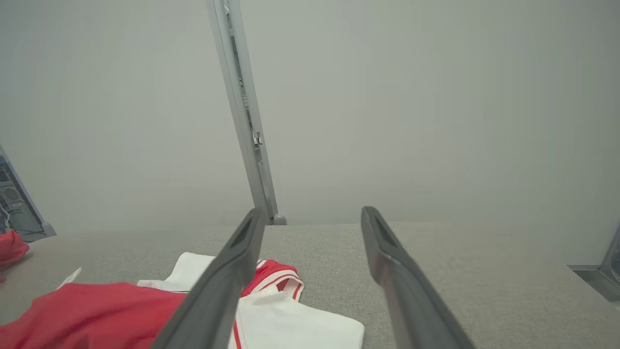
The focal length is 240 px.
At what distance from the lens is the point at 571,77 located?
18.26 inches

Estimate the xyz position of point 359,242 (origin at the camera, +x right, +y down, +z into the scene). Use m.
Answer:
(0.074, 0.075, 0.364)

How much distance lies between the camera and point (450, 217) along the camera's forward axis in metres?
0.648

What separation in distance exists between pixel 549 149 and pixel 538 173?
2.36 inches

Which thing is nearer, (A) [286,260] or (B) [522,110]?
(A) [286,260]

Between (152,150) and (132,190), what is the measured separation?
180 mm

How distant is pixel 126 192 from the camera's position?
0.787 metres

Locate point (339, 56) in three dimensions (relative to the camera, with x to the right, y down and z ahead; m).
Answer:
(0.065, -0.310, 0.541)

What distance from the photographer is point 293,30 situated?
0.535 m

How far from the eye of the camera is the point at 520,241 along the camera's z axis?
340 mm

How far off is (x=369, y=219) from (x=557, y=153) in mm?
708

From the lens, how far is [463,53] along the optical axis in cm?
49.4

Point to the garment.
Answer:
(97,310)

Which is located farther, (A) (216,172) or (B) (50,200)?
(B) (50,200)

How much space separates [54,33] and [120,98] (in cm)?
24.0

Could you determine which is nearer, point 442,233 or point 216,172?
point 442,233

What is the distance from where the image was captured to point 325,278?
0.960 ft

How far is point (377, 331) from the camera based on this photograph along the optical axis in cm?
22.3
